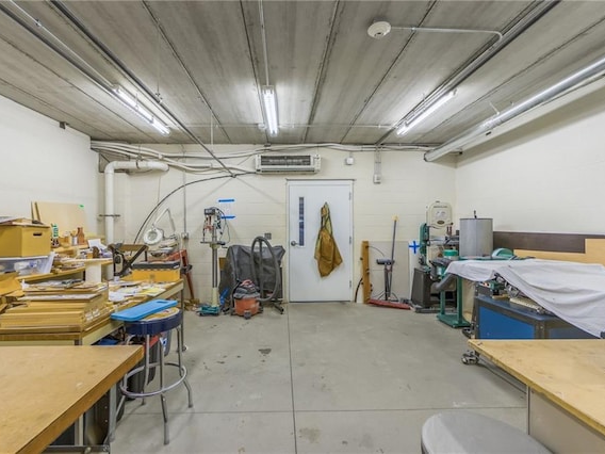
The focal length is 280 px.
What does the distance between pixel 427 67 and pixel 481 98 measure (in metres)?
1.13

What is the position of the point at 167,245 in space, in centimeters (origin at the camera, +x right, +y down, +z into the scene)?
(-220, 30, 449)

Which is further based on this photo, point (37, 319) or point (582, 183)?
point (582, 183)

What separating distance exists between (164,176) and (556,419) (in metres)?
5.46

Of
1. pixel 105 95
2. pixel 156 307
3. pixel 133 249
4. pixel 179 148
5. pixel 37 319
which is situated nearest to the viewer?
pixel 37 319

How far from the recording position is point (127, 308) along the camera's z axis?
194cm

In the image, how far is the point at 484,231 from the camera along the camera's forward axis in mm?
4062

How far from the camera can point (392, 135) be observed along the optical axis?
15.9ft

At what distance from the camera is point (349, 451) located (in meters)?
1.79

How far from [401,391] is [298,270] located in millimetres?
2975

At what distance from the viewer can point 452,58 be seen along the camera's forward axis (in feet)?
8.69

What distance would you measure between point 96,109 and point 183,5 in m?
2.39

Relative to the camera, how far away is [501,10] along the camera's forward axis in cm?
207

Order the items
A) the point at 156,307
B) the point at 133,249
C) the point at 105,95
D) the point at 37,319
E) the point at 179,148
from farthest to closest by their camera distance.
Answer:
1. the point at 179,148
2. the point at 133,249
3. the point at 105,95
4. the point at 156,307
5. the point at 37,319

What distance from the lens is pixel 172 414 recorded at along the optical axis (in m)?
2.07

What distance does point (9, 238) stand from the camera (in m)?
2.23

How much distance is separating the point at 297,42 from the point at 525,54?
2.04 meters

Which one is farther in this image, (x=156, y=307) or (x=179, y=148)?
(x=179, y=148)

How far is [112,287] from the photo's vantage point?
2.44m

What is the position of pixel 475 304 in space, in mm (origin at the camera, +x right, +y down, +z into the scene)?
(1817, 816, 3080)

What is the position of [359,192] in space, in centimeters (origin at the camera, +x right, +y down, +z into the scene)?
(104, -64, 531)

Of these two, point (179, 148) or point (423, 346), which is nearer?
point (423, 346)

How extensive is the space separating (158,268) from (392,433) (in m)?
2.68
